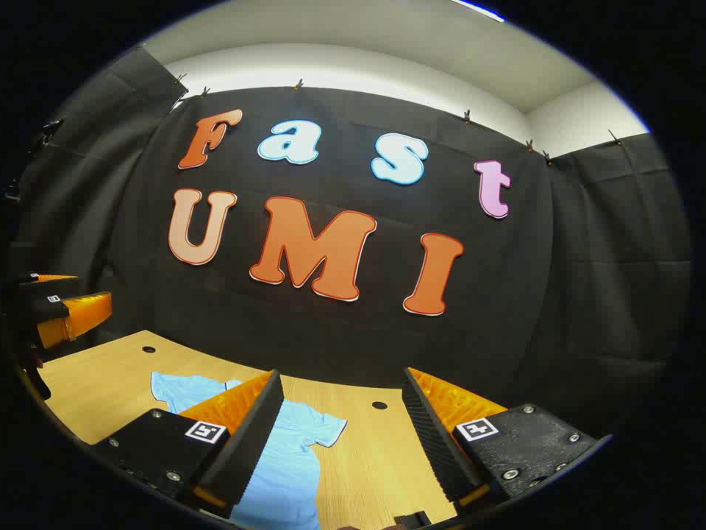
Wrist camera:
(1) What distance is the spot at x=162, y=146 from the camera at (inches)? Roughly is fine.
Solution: 24 in
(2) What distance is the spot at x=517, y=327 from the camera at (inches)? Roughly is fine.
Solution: 31 in
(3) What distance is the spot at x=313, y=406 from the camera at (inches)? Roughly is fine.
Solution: 22 in
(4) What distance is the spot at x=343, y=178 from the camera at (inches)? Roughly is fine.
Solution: 28 in
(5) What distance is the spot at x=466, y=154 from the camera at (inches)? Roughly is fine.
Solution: 31 in
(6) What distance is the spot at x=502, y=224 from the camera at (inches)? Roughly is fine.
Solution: 31 in
